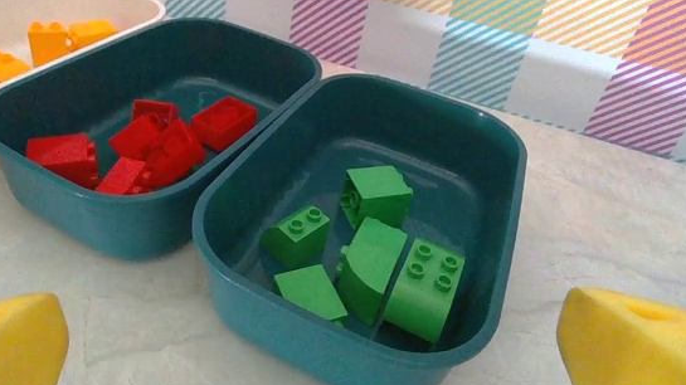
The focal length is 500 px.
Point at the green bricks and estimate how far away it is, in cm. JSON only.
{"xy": [373, 249], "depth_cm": 30.0}
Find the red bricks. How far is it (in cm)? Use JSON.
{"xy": [152, 142], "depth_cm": 36.4}
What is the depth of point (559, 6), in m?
0.488
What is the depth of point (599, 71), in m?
0.503
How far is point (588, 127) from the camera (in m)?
0.534
